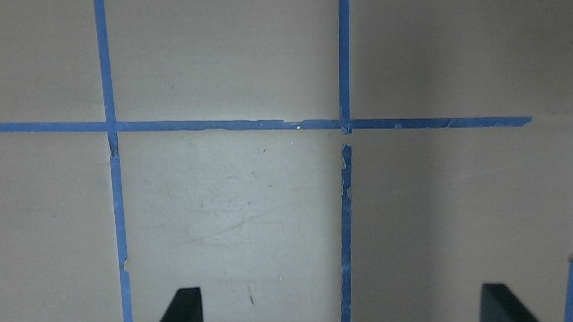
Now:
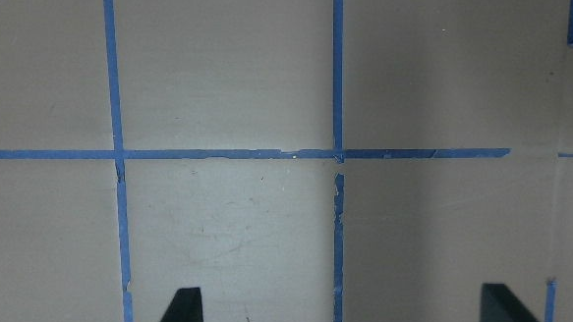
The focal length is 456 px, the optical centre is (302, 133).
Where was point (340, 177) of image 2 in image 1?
[347, 149]
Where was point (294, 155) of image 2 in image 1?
[298, 126]
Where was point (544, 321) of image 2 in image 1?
[564, 300]
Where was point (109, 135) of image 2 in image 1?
[101, 106]
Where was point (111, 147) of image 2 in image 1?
[103, 119]
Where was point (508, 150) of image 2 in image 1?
[530, 119]
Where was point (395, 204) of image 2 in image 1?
[406, 178]
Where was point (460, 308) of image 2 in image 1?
[475, 287]
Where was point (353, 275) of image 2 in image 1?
[361, 252]
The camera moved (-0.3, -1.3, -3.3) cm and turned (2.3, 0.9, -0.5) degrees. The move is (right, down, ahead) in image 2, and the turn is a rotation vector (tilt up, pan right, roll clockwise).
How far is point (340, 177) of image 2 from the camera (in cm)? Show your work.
In image 1: (347, 149)
Lens distortion: small
Corrected for the turn = (347, 149) rotated by (-2.3, -0.9, 0.5) degrees = (340, 168)
Parallax in y = 168 − 177 = -9 px, too small to triangulate
Depth by eye ≈ 49.8 cm
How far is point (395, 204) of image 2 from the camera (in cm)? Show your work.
In image 1: (406, 178)
Lens distortion: small
Corrected for the turn = (406, 178) rotated by (-2.3, -0.9, 0.5) degrees = (398, 197)
Parallax in y = 197 − 204 = -7 px, too small to triangulate
Depth by eye ≈ 50.1 cm
